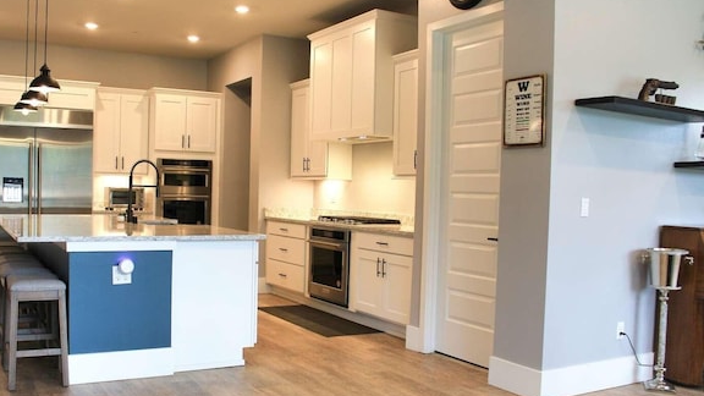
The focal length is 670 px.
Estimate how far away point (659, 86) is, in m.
3.996
